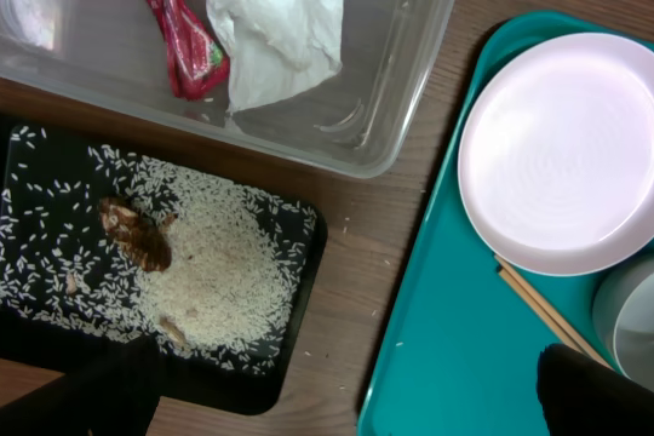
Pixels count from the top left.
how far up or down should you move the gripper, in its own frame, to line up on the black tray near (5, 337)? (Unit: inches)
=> The TCP, moving up or down in gripper coordinates to center on the black tray near (5, 337), needs to go 6.4 inches down.
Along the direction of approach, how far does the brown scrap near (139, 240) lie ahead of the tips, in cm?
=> Approximately 19.4 centimeters.
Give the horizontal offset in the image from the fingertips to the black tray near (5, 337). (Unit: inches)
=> Best guess: 11.5 inches to the left.
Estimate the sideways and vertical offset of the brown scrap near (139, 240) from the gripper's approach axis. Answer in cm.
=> It's 16.5 centimeters to the left and 7.6 centimeters down in the gripper's frame.
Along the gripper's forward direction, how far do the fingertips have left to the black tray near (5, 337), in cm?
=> 18.0 centimeters in the pointing direction.
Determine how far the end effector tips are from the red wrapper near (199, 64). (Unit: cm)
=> It's 25.5 centimeters.
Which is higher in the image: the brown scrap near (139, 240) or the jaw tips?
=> The brown scrap near (139, 240) is higher in the image.
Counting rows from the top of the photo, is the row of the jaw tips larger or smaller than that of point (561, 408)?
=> The row number is smaller for the jaw tips.
